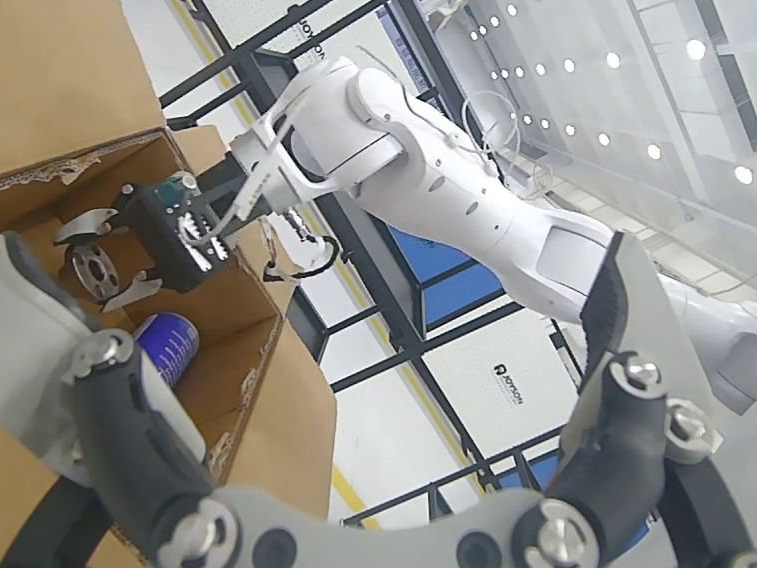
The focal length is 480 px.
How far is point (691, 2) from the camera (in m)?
4.770
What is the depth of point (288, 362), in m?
0.473
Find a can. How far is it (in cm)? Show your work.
Position in the image: (169, 338)
Opposite edges: (152, 315), (188, 365)
Apparent span = sqrt((188 - 152)^2 + (365 - 315)^2) = 62 px
Physical span: about 6.2 cm
Depth = focal length * physical span / apparent span = 480 * 6.2 / 62 = 48.0 cm
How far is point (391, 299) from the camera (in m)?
1.064
